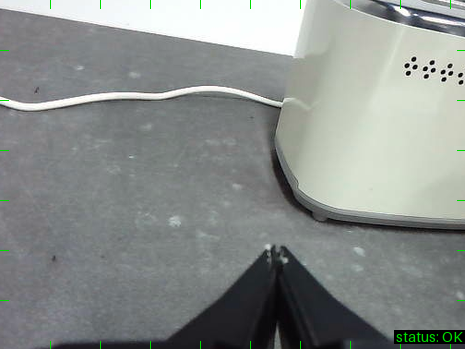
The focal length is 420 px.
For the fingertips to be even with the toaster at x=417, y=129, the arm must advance 7 in.
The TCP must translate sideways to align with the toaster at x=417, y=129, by 4 in right.
